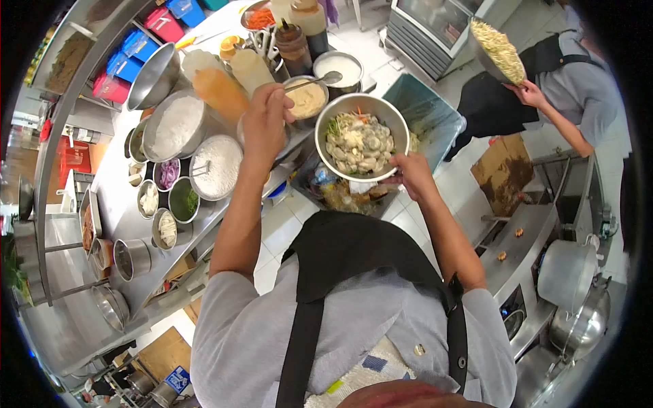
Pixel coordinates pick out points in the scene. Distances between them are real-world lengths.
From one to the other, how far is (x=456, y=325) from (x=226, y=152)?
53.1 cm

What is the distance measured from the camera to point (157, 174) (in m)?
0.488

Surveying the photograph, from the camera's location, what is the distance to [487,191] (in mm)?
1200

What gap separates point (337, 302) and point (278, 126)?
0.241 meters

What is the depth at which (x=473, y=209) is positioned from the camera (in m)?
1.199

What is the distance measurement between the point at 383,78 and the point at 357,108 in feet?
3.851

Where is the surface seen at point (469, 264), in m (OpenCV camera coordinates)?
(0.268, 0.104, 0.289)

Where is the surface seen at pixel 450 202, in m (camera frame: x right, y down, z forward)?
(0.902, -0.019, 1.225)

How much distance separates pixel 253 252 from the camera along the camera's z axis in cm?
37.1

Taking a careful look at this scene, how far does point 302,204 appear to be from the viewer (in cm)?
136.1

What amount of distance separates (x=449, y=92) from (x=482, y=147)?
1.688ft

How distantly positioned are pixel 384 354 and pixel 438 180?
136.6cm

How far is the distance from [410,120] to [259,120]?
0.991 meters

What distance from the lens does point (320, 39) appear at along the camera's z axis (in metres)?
0.387

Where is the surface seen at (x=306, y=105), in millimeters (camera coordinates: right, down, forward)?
(-26, -238, 458)

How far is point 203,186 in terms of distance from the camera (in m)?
0.443

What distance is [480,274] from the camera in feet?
0.928

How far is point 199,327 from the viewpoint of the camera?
0.208 meters
